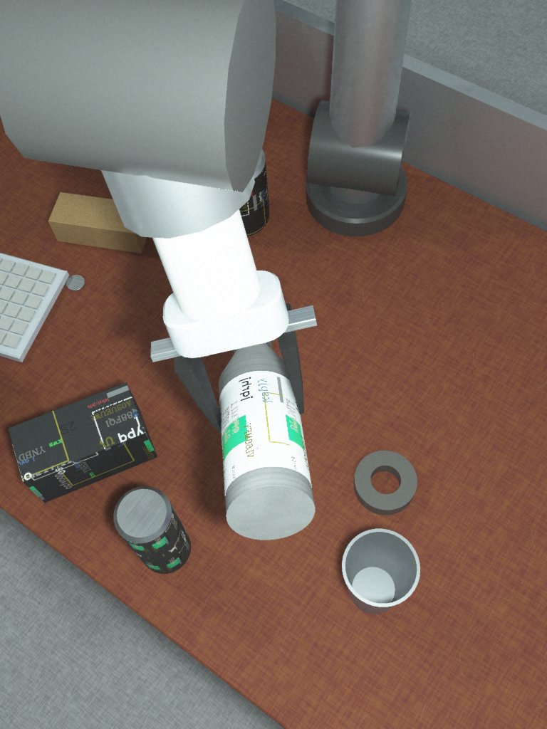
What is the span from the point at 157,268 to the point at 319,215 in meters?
0.216

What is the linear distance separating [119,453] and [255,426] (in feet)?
1.162

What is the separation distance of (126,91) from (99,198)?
67.5cm

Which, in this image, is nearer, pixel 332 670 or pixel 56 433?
pixel 332 670

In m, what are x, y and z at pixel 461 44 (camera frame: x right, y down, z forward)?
(0.583, -0.991, 2.400)

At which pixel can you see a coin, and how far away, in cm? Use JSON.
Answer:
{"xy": [75, 282], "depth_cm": 97.4}

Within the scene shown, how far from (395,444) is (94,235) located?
1.495 feet

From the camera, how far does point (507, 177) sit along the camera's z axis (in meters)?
0.959

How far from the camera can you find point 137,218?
1.299 ft

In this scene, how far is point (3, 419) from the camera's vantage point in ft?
2.934

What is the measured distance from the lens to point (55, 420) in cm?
81.0

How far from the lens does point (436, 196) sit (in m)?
1.014

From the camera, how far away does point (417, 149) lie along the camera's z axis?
40.11 inches

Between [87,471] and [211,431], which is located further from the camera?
[211,431]

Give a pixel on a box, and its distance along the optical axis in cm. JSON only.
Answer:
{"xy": [92, 223], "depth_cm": 96.4}

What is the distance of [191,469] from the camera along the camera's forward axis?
0.856 meters

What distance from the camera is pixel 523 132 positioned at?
89.1cm

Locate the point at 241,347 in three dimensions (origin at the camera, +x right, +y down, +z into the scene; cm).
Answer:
(-2.0, -1.1, 47.3)

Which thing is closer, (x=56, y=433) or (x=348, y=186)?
(x=56, y=433)
